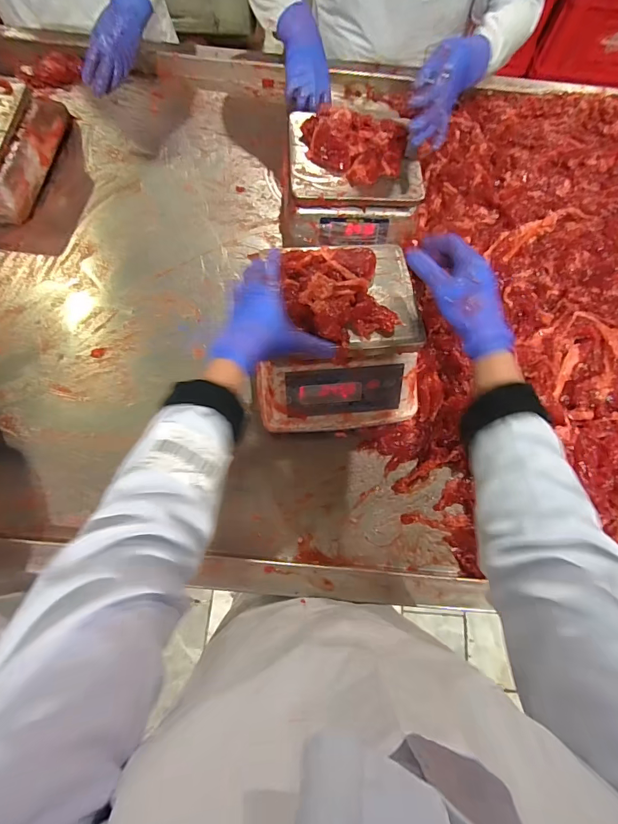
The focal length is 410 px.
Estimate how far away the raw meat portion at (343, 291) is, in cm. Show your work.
Opposite edges: (287, 313), (396, 314)
Physical size ≈ 13.9 cm
Size in the image = √((396 - 287)² + (314 - 313)²) = 109 px
Depth = focal length · physical size / size in the image = 410 · 13.9 / 109 = 52.3 cm
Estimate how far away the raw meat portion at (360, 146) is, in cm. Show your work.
Opposite edges: (301, 140), (407, 140)
Physical size ≈ 17.4 cm
Size in the image = 407 - 301 = 106 px
Depth = focal length · physical size / size in the image = 410 · 17.4 / 106 = 67.3 cm
